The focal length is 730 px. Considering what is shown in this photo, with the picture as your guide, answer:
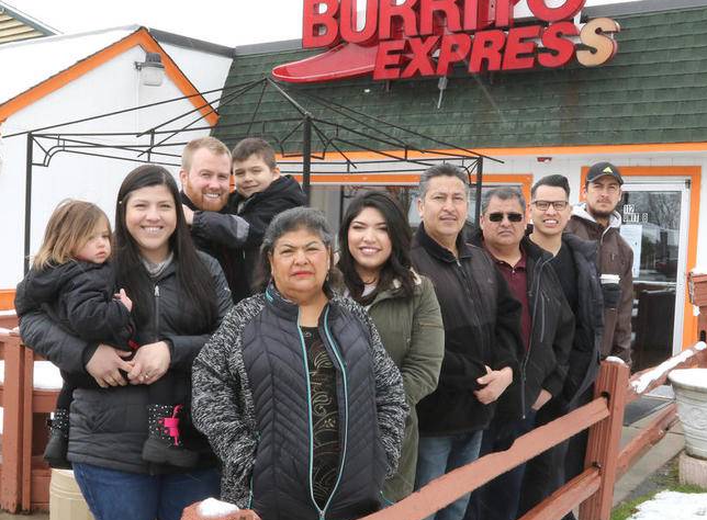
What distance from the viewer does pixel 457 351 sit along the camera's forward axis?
2.76 metres

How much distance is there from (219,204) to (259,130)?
734 cm

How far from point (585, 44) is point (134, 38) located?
6113 mm

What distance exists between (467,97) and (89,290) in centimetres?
710

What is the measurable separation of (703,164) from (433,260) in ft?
18.0

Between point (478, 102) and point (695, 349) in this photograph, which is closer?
point (695, 349)

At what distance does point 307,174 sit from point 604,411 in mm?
3077

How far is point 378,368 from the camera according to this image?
6.99 ft

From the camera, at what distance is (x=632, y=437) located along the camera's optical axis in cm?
569

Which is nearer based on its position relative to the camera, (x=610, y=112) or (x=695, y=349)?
(x=695, y=349)

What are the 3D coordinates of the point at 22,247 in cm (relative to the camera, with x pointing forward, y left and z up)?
(929, 413, 16)

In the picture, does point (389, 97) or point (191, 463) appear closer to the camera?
point (191, 463)

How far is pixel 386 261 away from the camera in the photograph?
255 centimetres

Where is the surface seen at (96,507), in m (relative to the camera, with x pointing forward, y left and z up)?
(2.22, 0.76, -0.73)

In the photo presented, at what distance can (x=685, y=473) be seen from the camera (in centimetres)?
448

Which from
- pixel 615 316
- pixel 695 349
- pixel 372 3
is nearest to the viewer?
pixel 615 316

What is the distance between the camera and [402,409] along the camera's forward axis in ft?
7.06

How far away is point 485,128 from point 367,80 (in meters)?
2.00

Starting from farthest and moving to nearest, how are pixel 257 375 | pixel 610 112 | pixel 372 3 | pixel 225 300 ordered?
pixel 372 3
pixel 610 112
pixel 225 300
pixel 257 375

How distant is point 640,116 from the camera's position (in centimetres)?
730

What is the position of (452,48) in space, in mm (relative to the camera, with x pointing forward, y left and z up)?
(8470, -1172, 2494)

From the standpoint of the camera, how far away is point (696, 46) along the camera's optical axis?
7.19 metres

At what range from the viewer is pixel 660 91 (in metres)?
7.27
